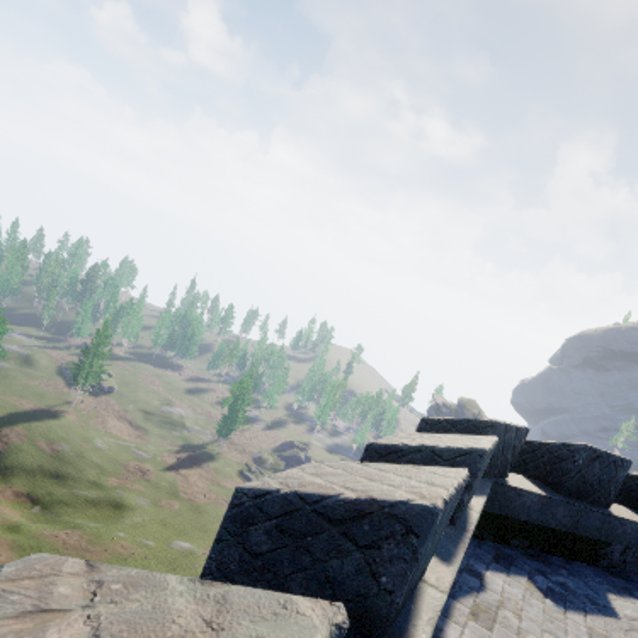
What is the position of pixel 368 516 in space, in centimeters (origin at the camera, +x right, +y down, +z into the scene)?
(29, 118, 307)

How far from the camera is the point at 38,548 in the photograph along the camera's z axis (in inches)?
1819

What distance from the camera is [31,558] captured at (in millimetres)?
1962

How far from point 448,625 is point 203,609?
511 cm

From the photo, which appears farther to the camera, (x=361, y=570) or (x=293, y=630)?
(x=361, y=570)

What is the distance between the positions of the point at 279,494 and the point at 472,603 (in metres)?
4.39

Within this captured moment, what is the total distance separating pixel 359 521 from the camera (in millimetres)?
3083

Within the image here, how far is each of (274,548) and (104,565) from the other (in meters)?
1.57

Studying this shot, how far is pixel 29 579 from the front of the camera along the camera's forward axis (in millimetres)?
1753

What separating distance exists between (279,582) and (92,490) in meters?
67.4

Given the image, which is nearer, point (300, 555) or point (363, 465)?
point (300, 555)

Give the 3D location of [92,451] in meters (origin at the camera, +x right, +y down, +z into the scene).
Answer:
(-30.16, 18.35, 71.08)

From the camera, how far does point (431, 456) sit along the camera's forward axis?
18.8ft

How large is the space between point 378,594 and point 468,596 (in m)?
4.24

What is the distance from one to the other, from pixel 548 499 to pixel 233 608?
8985 mm

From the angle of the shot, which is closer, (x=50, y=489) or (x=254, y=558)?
(x=254, y=558)

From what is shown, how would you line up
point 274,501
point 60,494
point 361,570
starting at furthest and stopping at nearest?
point 60,494
point 274,501
point 361,570

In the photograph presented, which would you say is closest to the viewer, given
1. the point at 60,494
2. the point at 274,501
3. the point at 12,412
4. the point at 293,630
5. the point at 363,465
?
the point at 293,630

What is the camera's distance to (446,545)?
16.3 ft

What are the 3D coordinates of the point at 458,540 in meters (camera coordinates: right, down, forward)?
(1.41, 2.27, 5.23)

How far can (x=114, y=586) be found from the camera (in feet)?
5.56

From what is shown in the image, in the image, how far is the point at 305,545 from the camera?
3.19 m

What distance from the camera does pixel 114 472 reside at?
6849 cm
